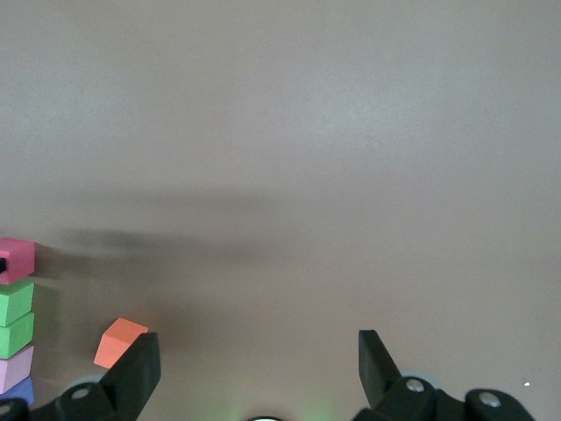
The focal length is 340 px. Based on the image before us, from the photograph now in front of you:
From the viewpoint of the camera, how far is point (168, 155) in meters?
0.59

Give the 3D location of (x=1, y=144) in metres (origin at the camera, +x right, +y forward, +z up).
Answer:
(-0.495, 0.592, 0.119)

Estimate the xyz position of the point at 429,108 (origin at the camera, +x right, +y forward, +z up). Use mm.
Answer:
(242, 554, 170)

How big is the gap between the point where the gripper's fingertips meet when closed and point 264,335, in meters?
0.52

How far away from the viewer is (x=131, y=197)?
1.980ft

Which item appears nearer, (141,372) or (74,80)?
(141,372)

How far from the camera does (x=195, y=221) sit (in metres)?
0.61

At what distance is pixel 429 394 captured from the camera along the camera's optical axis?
100 mm

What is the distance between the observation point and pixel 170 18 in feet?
1.77

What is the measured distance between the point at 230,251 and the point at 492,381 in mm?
563

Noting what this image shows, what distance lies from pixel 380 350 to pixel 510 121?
57.8cm

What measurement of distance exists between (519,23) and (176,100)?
1.828 feet

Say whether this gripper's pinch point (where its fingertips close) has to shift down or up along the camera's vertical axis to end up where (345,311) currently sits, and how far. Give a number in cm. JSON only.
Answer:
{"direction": "down", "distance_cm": 12.7}

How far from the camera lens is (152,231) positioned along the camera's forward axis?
24.21 inches

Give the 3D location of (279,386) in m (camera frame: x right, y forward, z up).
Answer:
(-0.007, 0.671, -0.347)

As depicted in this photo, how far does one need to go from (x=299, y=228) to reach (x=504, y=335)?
17.22 inches

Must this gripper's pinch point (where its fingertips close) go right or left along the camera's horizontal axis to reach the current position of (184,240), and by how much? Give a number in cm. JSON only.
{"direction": "left", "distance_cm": 16.8}

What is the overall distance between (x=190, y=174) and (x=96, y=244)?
0.736 feet

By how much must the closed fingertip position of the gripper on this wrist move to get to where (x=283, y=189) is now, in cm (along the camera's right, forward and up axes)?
(1.2, 42.7, 9.8)

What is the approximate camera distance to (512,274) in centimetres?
60.6

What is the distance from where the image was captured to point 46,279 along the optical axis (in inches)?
25.31

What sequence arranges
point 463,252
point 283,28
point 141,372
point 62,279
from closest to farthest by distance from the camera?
point 141,372, point 283,28, point 463,252, point 62,279

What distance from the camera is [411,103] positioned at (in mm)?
554

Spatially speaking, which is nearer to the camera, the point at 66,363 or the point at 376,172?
the point at 376,172

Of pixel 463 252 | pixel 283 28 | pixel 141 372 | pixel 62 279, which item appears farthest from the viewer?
pixel 62 279

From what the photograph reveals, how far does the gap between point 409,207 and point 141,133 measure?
1.575ft

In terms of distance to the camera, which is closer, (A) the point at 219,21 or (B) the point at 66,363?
(A) the point at 219,21
